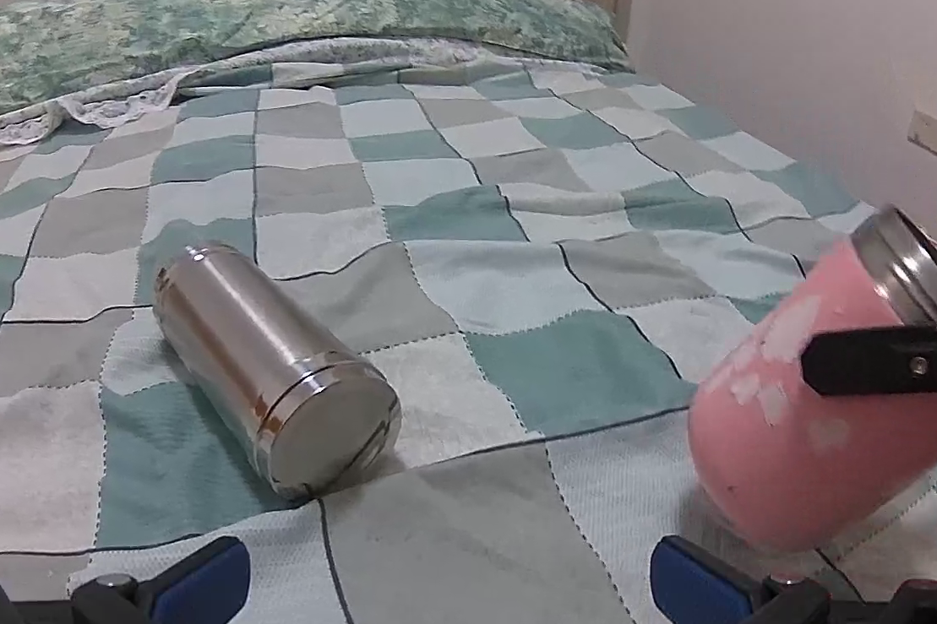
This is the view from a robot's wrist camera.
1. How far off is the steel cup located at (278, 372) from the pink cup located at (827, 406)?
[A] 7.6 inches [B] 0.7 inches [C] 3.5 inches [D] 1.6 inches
A
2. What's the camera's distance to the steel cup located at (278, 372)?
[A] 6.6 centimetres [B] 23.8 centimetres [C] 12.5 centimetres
B
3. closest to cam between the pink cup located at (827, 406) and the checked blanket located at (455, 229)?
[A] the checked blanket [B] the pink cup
B
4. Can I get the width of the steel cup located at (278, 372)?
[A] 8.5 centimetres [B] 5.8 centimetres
B
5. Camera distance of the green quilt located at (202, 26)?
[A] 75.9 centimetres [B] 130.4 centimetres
A
